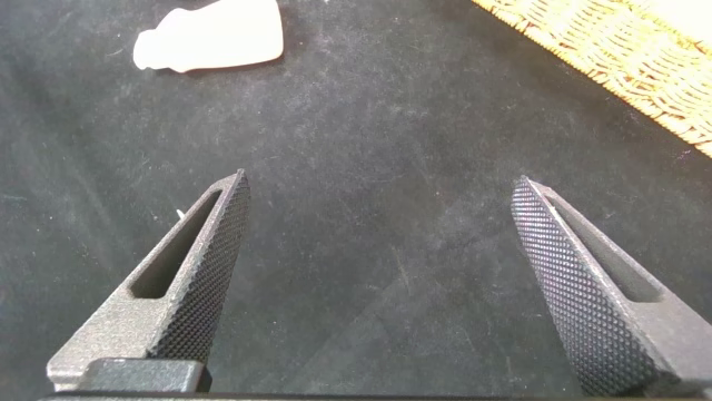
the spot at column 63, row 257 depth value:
10.4 in.
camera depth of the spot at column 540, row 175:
9.6 in.
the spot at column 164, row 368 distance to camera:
2.7 in.
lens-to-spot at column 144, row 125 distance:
11.4 in.
